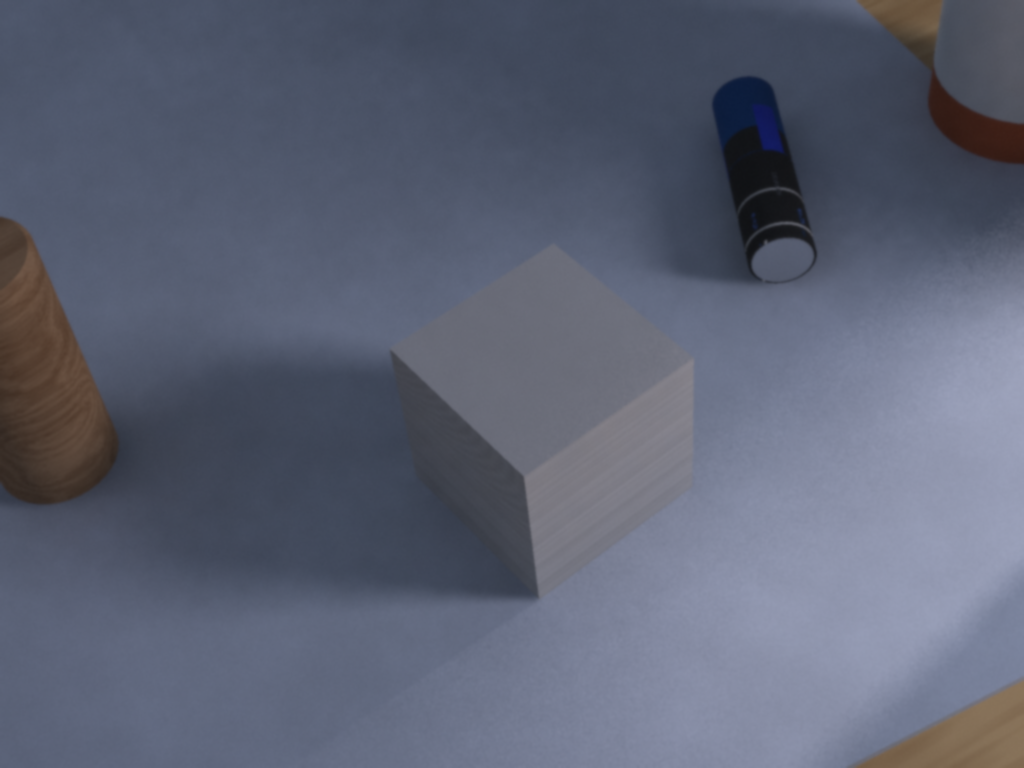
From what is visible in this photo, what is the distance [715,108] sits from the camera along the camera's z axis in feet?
1.53

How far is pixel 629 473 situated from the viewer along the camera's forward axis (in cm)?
37.0

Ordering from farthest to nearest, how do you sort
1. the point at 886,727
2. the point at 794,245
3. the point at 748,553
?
the point at 794,245 → the point at 748,553 → the point at 886,727

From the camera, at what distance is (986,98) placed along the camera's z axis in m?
0.45

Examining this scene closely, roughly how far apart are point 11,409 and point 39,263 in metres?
0.04

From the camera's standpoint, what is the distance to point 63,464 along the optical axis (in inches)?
15.61

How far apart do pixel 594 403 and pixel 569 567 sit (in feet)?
0.15

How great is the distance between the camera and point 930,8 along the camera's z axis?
0.51 m

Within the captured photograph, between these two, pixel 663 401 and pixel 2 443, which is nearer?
pixel 663 401

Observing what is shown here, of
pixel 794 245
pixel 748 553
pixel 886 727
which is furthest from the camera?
pixel 794 245

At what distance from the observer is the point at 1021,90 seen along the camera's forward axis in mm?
438

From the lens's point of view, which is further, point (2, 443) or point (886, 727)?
point (2, 443)

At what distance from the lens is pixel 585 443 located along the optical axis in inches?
13.76

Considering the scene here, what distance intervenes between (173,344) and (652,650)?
16.0 cm

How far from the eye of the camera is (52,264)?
0.46 metres

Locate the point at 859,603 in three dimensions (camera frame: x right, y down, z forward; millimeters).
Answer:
(80, 50, 371)

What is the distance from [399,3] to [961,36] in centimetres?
18.3

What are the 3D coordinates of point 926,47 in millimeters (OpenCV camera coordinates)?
(127, -103, 496)

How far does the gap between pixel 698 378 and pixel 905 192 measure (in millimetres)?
89

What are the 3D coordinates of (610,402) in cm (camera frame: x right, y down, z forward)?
(2.1, 0.4, 35.2)

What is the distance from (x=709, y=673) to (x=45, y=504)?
0.559 ft

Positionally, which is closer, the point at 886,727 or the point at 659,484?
the point at 886,727

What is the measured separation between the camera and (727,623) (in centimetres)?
37.0
